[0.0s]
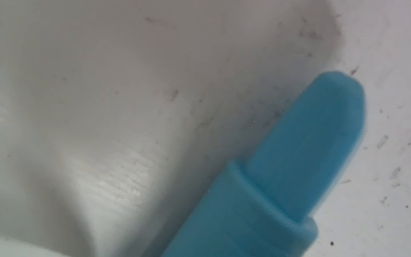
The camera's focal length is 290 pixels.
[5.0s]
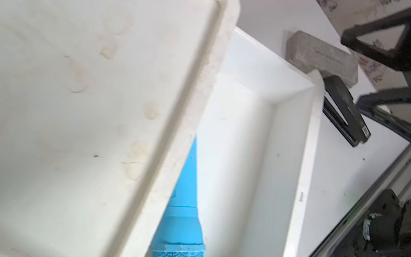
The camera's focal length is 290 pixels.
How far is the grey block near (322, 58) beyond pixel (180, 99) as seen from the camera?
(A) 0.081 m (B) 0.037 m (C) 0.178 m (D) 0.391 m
D
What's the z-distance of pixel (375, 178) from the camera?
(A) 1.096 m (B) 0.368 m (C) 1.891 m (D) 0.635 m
D
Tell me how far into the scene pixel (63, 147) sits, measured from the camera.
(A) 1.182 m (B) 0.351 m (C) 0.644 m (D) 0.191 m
D
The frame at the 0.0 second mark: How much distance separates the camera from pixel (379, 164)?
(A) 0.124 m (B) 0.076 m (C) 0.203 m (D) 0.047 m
A
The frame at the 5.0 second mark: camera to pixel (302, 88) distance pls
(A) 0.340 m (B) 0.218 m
A
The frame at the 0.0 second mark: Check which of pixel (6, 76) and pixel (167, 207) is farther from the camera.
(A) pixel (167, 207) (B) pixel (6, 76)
A
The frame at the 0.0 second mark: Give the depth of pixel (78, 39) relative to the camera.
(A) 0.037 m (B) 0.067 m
B
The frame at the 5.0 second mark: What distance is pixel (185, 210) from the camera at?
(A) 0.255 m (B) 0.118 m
A
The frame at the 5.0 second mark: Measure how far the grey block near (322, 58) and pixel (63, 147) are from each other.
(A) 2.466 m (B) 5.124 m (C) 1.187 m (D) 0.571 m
D
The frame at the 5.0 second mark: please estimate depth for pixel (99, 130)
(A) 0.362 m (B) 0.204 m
B
